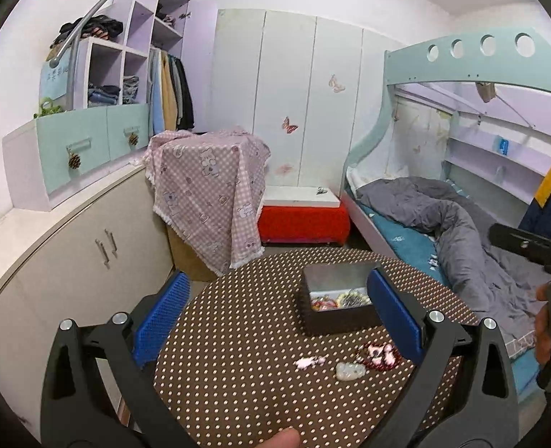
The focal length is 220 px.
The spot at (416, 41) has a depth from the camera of 117.3 centimeters.
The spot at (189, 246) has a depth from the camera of 117.5 centimeters.
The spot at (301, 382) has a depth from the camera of 23.2 centimeters.
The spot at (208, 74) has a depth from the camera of 127.7 centimeters.
